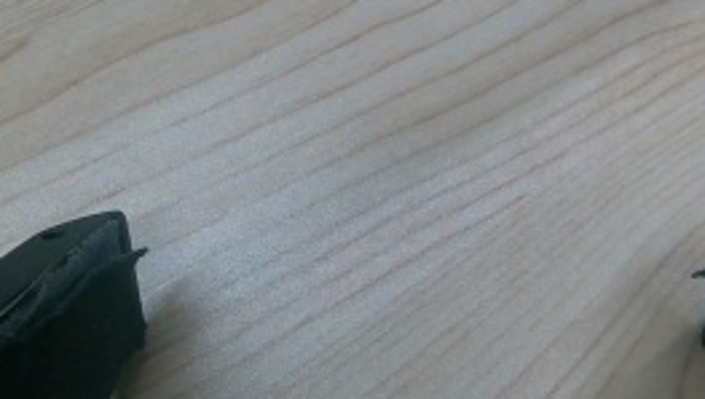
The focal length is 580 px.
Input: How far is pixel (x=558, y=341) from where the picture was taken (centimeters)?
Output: 10.7
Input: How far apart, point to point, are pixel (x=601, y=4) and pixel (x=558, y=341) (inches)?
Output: 3.3
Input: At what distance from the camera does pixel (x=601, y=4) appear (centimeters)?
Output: 14.1
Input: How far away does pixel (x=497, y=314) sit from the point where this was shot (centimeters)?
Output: 11.0
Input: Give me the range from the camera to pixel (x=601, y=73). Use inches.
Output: 5.2
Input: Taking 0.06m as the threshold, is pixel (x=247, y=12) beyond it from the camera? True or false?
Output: True.
